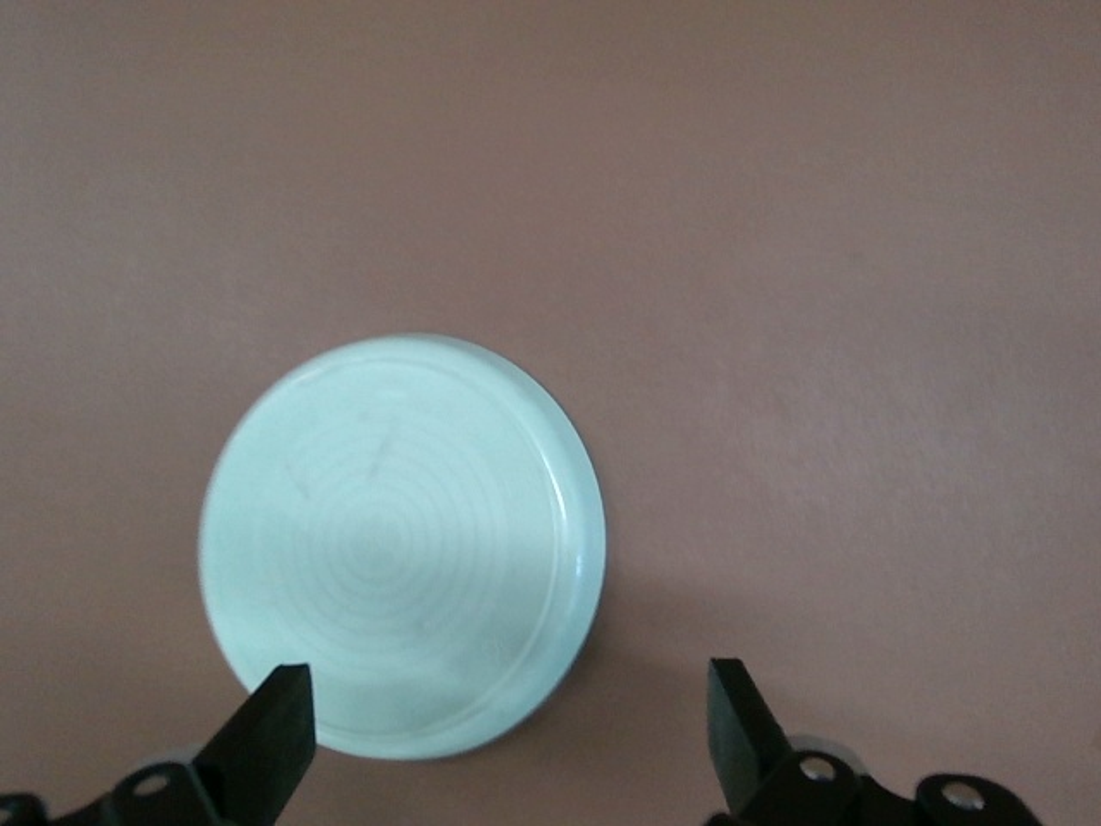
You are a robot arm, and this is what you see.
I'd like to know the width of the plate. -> 177 millimetres
